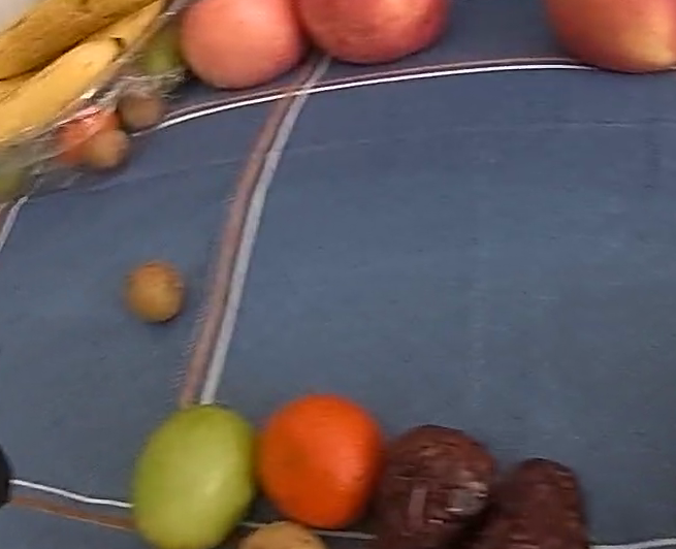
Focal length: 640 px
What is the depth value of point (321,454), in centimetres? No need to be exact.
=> 17
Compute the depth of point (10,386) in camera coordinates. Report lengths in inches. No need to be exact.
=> 11
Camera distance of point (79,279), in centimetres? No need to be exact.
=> 31
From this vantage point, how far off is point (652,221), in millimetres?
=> 205
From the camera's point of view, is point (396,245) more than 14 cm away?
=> yep
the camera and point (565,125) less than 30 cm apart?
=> yep
